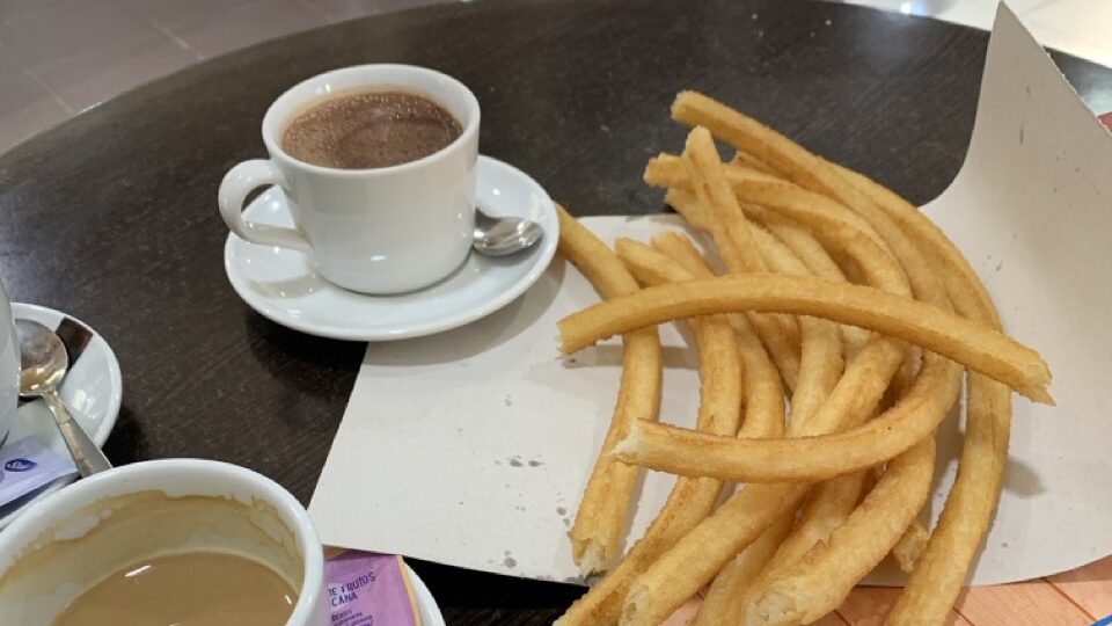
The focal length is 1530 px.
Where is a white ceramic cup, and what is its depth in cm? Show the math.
Pixel: (367, 202)
Opposite edges: (219, 195), (474, 190)
Size in the image = √((474 - 219)² + (195 - 190)²) = 255 px
True size ≈ 11.0 cm
Distance from the camera = focal length × true size / size in the image = 1530 × 11.0 / 255 = 66.0 cm
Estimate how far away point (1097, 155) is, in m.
0.61
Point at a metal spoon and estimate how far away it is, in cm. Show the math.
Pixel: (45, 387)
Opposite edges: (22, 320), (93, 473)
Size in the image = √((93 - 22)² + (473 - 320)²) = 169 px
True size ≈ 6.6 cm
Distance from the camera = focal length × true size / size in the image = 1530 × 6.6 / 169 = 59.8 cm
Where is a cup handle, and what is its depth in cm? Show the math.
Pixel: (239, 194)
Opposite edges: (233, 167), (282, 247)
Size in the image = √((282 - 233)² + (247 - 167)²) = 94 px
True size ≈ 4.0 cm
Distance from the camera = focal length × true size / size in the image = 1530 × 4.0 / 94 = 65.1 cm
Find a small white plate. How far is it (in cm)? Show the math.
Pixel: (393, 313)
Opposite edges: (240, 297), (555, 246)
Size in the image = √((555 - 240)² + (297 - 246)²) = 319 px
True size ≈ 14.1 cm
Distance from the camera = focal length × true size / size in the image = 1530 × 14.1 / 319 = 67.6 cm
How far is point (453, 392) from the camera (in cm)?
63.0
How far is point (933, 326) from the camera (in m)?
0.56
